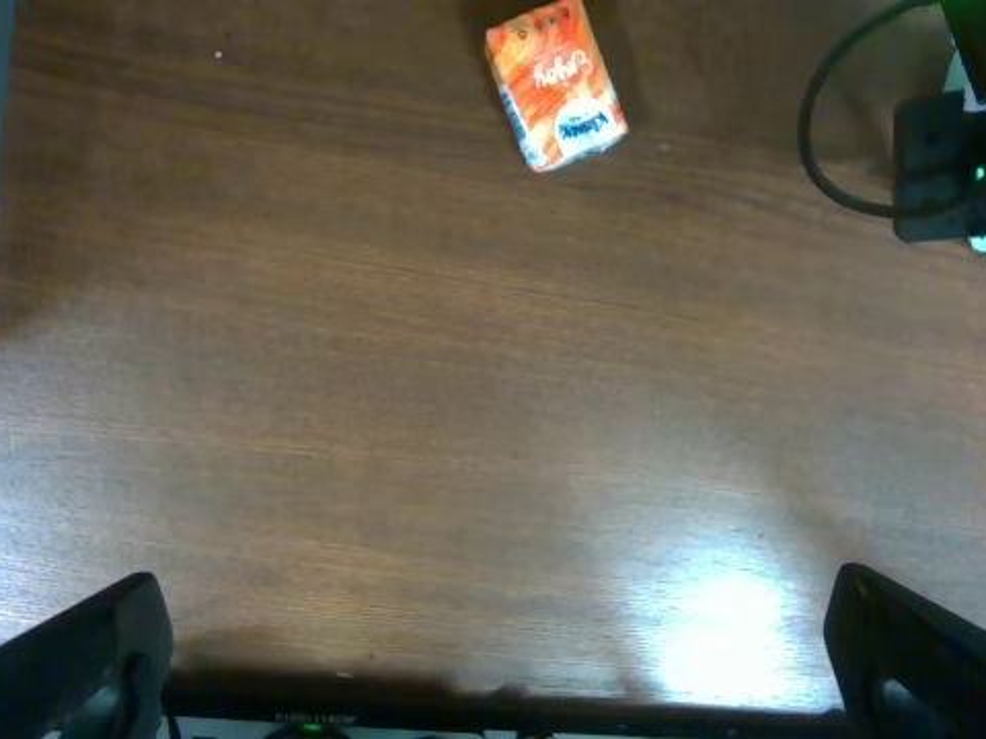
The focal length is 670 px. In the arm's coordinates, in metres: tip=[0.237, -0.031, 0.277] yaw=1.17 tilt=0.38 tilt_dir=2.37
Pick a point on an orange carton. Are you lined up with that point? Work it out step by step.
Orange carton: at (545, 58)
Spot straight below the gripper: (426, 378)
Error right in the image ≈ 0.059 m
Error up in the image ≈ 0.168 m
Image right, in the arm's axes = (cos(yaw), sin(yaw)) = (cos(1.17), sin(1.17)) = (0.390, 0.921)
Image up, in the arm's axes = (-sin(yaw), cos(yaw)) = (-0.921, 0.390)
Move = error right × image right + error up × image up = 0.059 × (0.390, 0.921) + 0.168 × (-0.921, 0.390) = (-0.132, 0.120) m
New position = tip + move = (0.237, -0.031) + (-0.132, 0.120) = (0.105, 0.089) m
Distance to move = √((-0.132)² + 0.120²) = 0.178 m
Lined up (within 0.02 m)? 0.178 ≥ 0.02, so no
